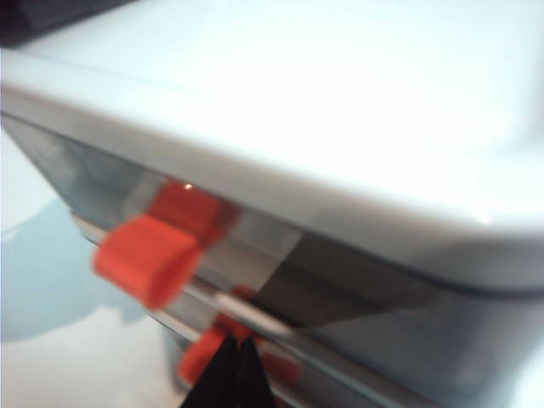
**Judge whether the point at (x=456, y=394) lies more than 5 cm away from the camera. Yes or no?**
yes

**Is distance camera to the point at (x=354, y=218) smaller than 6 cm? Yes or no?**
yes

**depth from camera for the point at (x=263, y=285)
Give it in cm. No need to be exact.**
Looks like 8 cm.

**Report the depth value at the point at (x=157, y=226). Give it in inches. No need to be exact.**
Maybe 3 in.

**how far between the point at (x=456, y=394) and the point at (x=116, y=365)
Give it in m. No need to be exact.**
I'd say 0.18 m.

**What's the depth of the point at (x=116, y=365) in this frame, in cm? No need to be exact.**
The point at (x=116, y=365) sits about 20 cm away.

